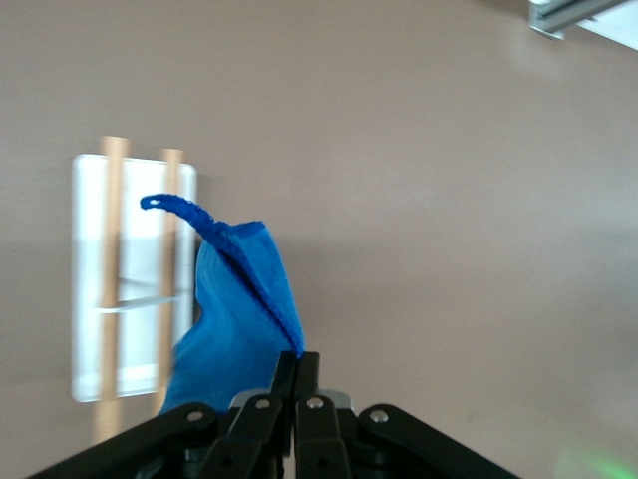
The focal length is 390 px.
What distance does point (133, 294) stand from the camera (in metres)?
0.342

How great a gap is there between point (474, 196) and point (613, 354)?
0.541 metres

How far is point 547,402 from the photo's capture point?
2.381ft

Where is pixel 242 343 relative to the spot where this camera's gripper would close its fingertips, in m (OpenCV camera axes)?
(-0.024, -0.020, 0.000)

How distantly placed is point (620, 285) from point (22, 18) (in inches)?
41.76

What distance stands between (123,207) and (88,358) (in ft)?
0.625

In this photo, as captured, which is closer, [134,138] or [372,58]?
[134,138]

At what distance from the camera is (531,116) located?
2.155 ft

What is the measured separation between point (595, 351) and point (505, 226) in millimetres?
388

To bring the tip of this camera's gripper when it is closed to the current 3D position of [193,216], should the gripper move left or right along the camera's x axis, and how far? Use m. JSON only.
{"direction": "left", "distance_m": 0.042}

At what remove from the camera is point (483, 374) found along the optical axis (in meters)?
0.641

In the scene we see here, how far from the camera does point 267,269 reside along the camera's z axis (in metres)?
0.163

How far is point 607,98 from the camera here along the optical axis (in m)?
0.754

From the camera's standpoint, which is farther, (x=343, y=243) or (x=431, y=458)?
(x=343, y=243)

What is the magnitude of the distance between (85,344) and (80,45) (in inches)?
11.29

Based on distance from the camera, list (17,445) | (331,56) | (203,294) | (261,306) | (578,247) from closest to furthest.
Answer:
(261,306) → (203,294) → (17,445) → (331,56) → (578,247)

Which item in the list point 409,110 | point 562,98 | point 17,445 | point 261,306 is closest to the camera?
point 261,306

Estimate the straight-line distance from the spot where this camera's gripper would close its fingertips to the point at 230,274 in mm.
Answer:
57

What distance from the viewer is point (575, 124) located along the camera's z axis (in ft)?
2.338

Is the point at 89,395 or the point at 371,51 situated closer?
the point at 89,395

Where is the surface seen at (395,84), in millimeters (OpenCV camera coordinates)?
(100, -218, 526)

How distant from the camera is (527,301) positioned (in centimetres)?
68.1

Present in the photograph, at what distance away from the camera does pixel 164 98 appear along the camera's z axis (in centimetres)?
39.9

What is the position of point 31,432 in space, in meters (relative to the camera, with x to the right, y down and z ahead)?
(-0.275, 0.179, 0.364)

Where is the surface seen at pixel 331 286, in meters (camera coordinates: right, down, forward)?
(0.012, 0.056, 0.501)

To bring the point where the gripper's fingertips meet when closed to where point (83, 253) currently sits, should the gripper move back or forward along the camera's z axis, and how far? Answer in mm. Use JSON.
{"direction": "forward", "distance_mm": 207}

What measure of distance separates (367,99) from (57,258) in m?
0.400
